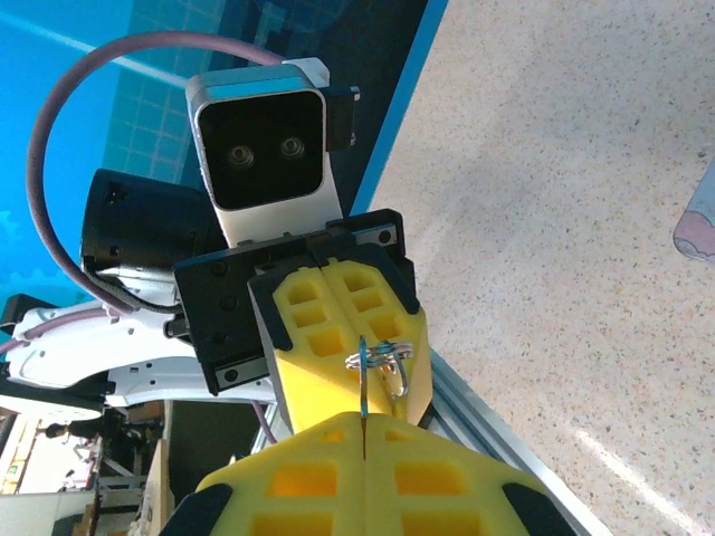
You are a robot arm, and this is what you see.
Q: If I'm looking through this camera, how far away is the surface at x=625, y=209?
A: Approximately 36.5 cm.
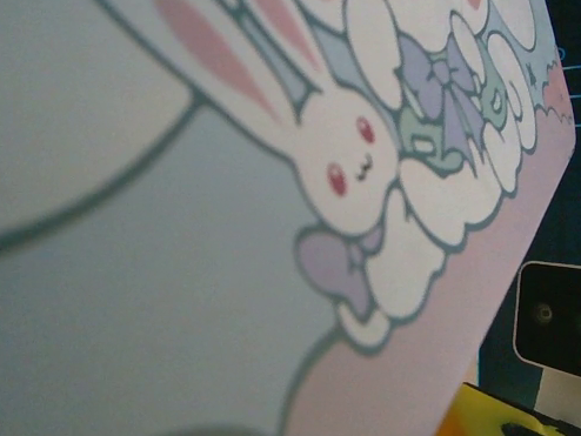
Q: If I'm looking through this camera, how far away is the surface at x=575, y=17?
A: Approximately 53.8 cm.
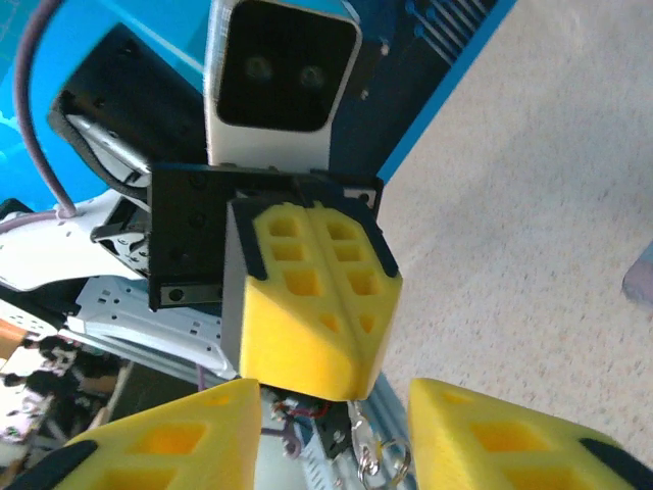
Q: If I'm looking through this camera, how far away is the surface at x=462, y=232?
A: Approximately 51.0 cm.
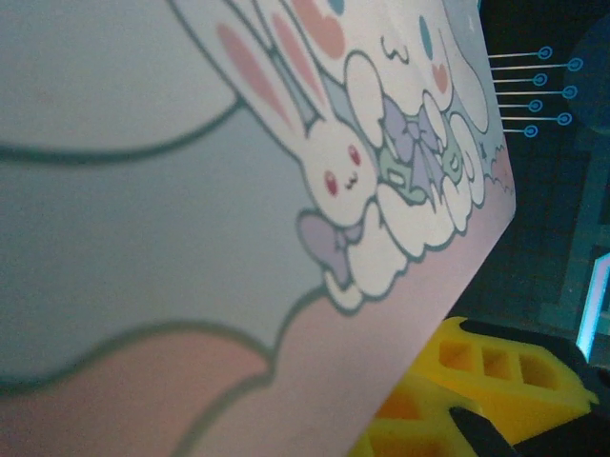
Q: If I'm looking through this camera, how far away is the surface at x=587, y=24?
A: Approximately 50.3 cm.
